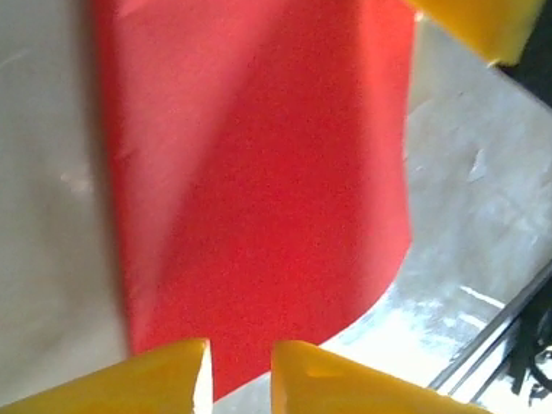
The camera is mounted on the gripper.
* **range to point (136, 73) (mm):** 88
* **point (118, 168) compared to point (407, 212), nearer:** point (118, 168)
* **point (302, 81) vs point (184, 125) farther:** point (302, 81)
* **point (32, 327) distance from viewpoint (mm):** 92
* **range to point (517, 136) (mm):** 243
